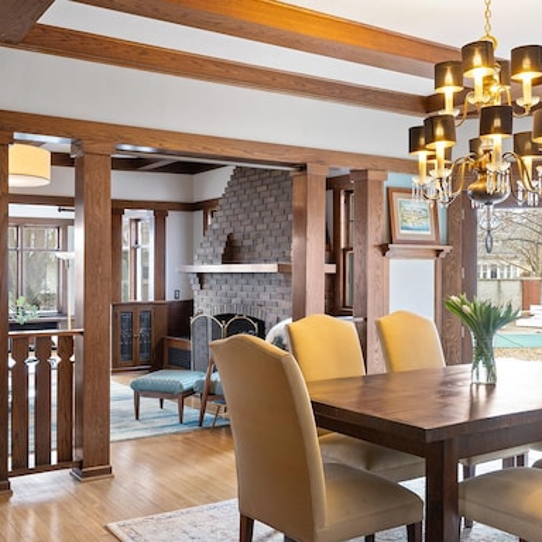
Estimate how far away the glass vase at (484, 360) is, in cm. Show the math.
Edge pixels: (485, 336), (485, 385)
Physical span ~ 22.6 cm
Span in pixels = 385 - 336 = 49 px
Focal length ~ 690 px
Depth = focal length * physical span / span in pixels = 690 * 22.6 / 49 = 318.2 cm
